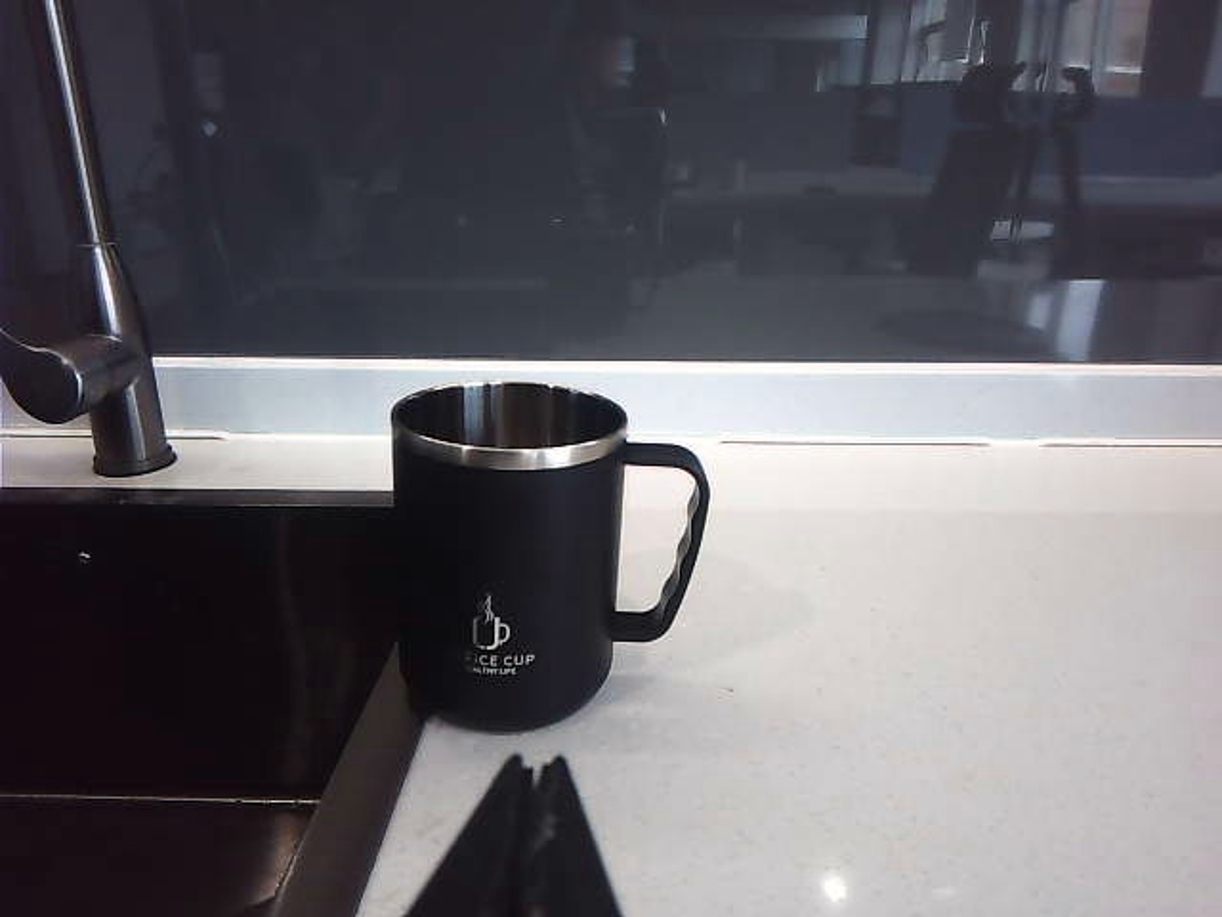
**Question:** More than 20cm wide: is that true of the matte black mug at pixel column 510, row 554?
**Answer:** Nope

